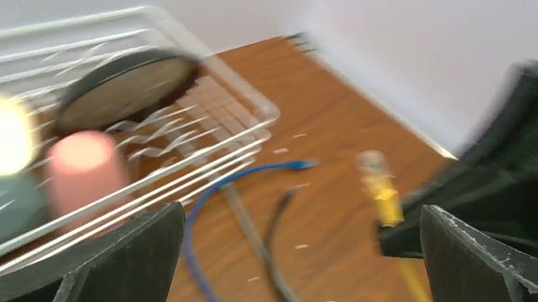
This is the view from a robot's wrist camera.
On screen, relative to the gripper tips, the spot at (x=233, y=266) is lower.
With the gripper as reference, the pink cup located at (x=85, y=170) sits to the left.
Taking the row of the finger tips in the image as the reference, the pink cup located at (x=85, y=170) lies above it.
